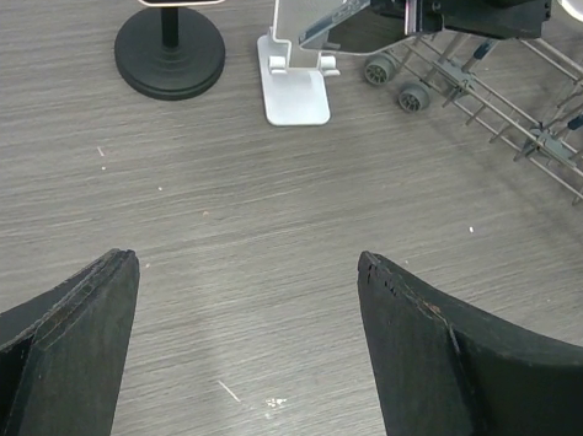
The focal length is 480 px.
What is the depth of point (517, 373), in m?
0.061
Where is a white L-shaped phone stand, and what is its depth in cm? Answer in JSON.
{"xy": [294, 74], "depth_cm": 50.8}
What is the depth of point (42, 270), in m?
0.405
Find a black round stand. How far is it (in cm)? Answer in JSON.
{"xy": [167, 47], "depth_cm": 48.0}
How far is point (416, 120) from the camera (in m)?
0.514
